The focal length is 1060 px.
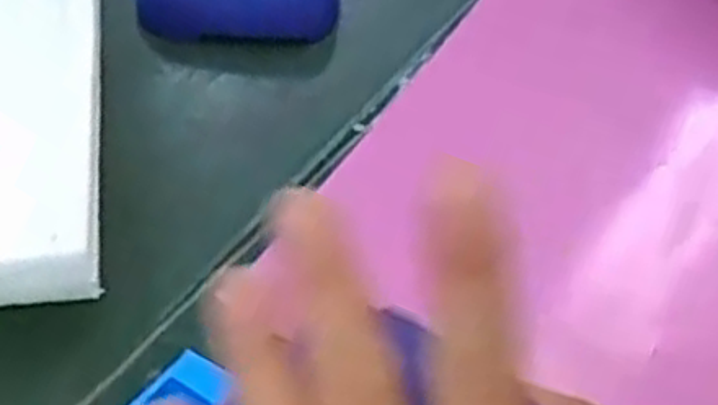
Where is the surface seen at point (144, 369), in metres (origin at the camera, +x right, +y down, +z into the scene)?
(-0.140, 0.109, 0.675)

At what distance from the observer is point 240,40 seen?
2.919ft

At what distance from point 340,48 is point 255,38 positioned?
0.077m

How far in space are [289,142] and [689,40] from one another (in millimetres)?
333

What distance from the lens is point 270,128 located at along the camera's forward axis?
89.0cm

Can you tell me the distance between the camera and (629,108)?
873 mm

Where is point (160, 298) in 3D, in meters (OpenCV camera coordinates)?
(-0.136, 0.065, 0.712)

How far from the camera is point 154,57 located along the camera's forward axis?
881 millimetres

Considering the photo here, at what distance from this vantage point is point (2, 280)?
0.635 metres

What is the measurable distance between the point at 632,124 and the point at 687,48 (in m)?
0.090

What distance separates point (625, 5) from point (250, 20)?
310 mm

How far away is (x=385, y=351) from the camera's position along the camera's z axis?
9.22 inches

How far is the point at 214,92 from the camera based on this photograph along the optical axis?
2.917 feet

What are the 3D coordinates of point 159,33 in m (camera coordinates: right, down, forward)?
(-0.169, -0.142, 0.886)

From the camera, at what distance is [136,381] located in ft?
2.199

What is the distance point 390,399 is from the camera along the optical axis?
0.758 feet
